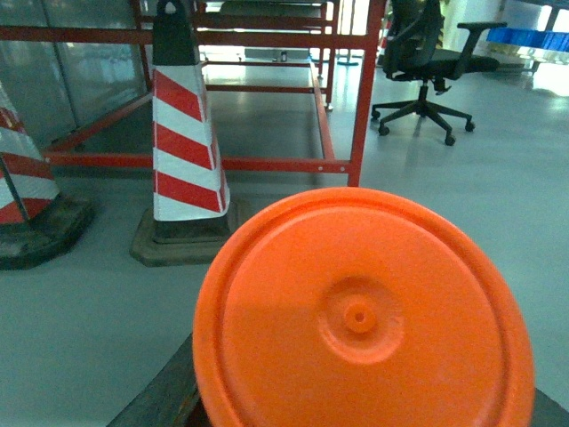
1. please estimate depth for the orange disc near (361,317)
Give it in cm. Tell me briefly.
Approximately 6.4 cm.
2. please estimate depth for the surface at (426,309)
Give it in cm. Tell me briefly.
Approximately 6.3 cm.
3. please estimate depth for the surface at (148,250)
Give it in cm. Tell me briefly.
Approximately 103.8 cm.
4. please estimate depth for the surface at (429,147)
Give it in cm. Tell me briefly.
Approximately 193.9 cm.
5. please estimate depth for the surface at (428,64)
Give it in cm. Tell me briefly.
Approximately 184.9 cm.
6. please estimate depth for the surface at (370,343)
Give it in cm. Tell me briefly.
Approximately 6.4 cm.
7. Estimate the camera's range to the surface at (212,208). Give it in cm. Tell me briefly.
104.7 cm or so.
